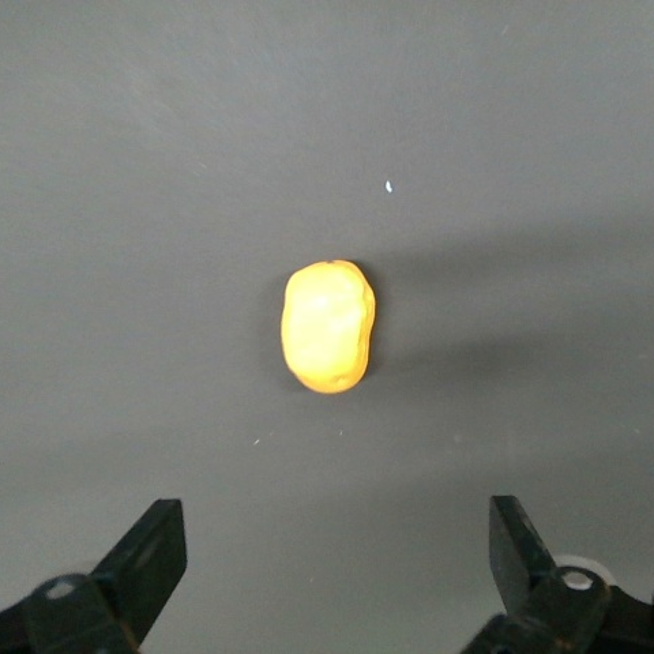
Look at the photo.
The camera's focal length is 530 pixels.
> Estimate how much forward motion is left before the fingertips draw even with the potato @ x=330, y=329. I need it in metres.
0.182 metres
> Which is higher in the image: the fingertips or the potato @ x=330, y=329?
the potato @ x=330, y=329
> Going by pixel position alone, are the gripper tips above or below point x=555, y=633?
above
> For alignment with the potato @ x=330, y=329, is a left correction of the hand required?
yes
